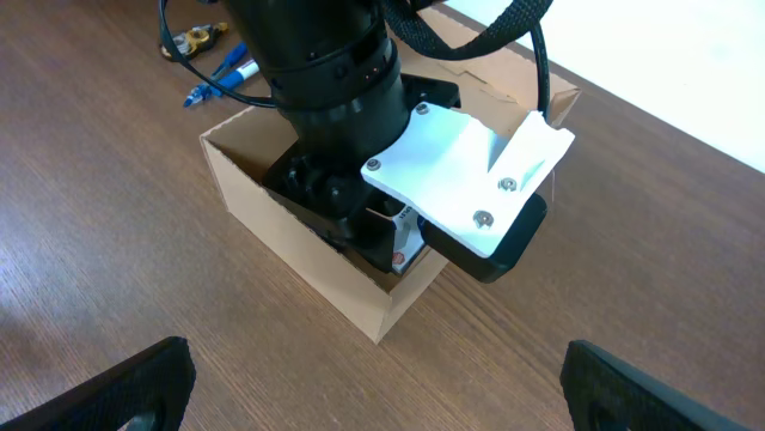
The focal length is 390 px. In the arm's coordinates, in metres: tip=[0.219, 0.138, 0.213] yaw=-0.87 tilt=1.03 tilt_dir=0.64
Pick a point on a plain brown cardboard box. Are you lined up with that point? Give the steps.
Plain brown cardboard box: pixel (245, 143)
Spot straight below the gripper: below the picture
Gap right in the picture ≈ -0.100 m
Gap up in the picture ≈ 0.211 m
Picture right, in the arm's axes = (cos(yaw), sin(yaw)) = (cos(-0.87), sin(-0.87)) = (0.645, -0.764)
Picture up, in the arm's axes = (-sin(yaw), cos(yaw)) = (0.764, 0.645)
Move = gap right × picture right + gap up × picture up = -0.100 × (0.645, -0.764) + 0.211 × (0.764, 0.645) = (0.097, 0.212) m
New position = tip + move = (0.219, 0.138) + (0.097, 0.212) = (0.316, 0.350) m
Length of the move = √(0.097² + 0.212²) = 0.233 m
Lined up (within 0.02 m)? 0.233 ≥ 0.02, so no
